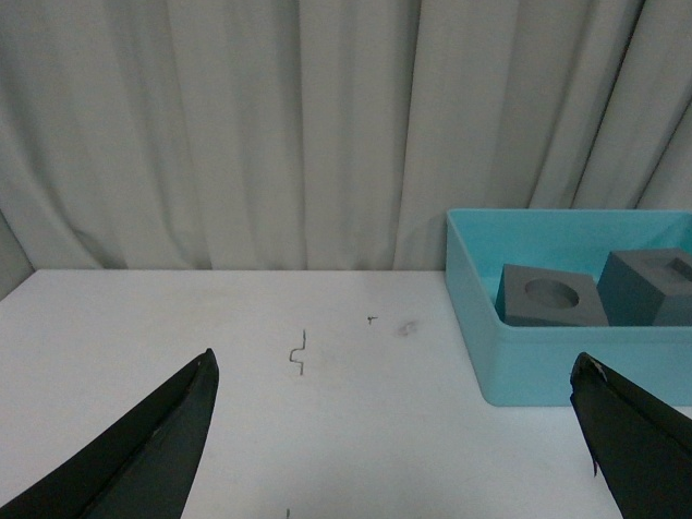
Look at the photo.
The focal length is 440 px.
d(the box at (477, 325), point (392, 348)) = 10.1 cm
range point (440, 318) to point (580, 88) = 29.5 cm
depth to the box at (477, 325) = 42.5 cm
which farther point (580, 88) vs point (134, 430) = Point (580, 88)
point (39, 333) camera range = 50.7 cm
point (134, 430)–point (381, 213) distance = 50.1 cm
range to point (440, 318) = 52.3 cm
